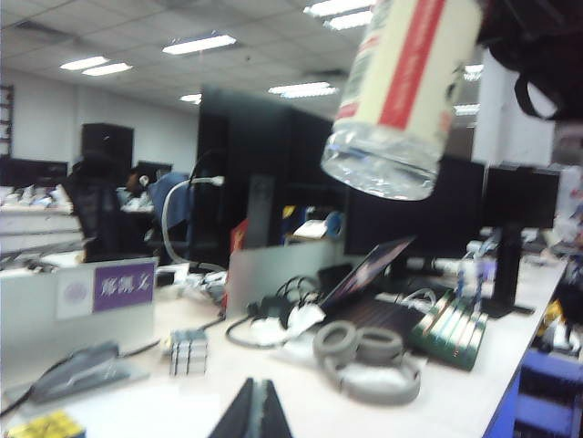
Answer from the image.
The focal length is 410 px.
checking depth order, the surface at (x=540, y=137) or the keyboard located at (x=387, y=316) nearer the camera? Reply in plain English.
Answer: Of the surface at (x=540, y=137) and the keyboard located at (x=387, y=316), the camera is closer to the keyboard located at (x=387, y=316).
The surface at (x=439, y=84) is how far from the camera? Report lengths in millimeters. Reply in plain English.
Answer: Measured from the camera, the surface at (x=439, y=84) is 217 mm away.
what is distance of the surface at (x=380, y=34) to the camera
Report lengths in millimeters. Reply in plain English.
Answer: The z-distance from the camera to the surface at (x=380, y=34) is 230 mm.
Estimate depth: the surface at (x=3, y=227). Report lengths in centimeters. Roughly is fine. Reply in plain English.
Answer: The camera is separated from the surface at (x=3, y=227) by 340 cm.
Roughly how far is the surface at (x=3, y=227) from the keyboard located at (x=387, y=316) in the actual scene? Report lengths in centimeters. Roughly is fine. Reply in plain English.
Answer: From the surface at (x=3, y=227) to the keyboard located at (x=387, y=316) it is 357 cm.
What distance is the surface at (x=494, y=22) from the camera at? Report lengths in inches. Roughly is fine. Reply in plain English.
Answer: The camera sees the surface at (x=494, y=22) at a depth of 12 in.
